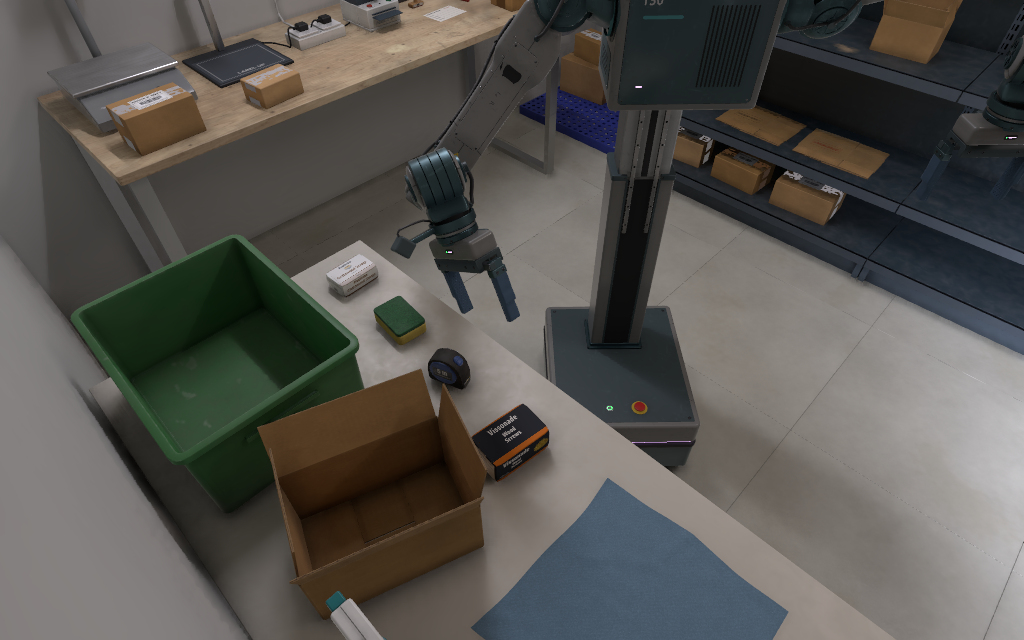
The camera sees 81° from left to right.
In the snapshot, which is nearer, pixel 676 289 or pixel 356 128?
pixel 676 289

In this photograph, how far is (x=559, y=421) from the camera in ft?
3.399

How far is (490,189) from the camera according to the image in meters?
3.084

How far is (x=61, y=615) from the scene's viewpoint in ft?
0.867

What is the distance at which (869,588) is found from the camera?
5.585ft

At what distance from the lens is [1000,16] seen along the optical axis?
2174 mm

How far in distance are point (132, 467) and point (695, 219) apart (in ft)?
8.387

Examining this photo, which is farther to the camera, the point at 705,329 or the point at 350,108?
the point at 350,108

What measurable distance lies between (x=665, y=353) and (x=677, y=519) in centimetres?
110.6

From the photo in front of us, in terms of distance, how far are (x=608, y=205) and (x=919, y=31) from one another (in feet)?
4.907

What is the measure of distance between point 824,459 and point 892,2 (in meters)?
1.618

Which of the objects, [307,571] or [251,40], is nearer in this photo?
[307,571]

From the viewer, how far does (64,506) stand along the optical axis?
0.395 metres

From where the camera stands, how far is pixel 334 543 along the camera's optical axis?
88.5cm

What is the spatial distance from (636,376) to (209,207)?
195.4 centimetres

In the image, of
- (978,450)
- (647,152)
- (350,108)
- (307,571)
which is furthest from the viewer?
(350,108)

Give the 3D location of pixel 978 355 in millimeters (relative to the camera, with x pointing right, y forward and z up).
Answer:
(1779, 2290, -135)

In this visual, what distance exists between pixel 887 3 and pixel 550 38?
1.814 m

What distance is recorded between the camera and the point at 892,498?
1890 mm

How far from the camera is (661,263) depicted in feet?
8.773

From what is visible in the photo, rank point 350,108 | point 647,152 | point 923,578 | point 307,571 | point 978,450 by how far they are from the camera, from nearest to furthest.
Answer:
point 307,571
point 647,152
point 923,578
point 978,450
point 350,108

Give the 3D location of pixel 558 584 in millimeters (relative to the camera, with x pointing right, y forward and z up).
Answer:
(66, 846, -373)

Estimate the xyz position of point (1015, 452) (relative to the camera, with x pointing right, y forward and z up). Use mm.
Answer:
(1677, 2000, -441)
